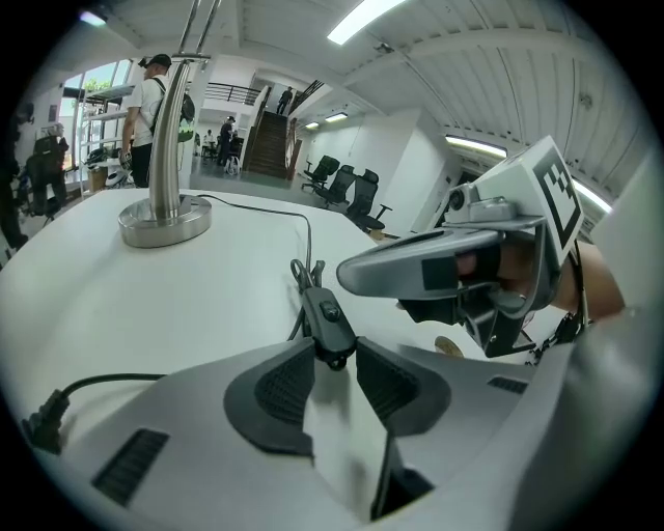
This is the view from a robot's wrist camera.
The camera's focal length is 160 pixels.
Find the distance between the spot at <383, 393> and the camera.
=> approximately 6.9 centimetres
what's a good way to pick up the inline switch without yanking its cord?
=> grip its hard plastic body gently
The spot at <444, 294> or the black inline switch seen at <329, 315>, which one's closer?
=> the spot at <444, 294>
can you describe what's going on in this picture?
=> a gripper is holding a black inline switch over a white table, with another handheld gripper device off to the right. a metal stand with a round base sits on the table. behind it is a big, bright room with office chairs, a staircase and several people.
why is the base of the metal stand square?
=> it isn't square, the stand's base is round.
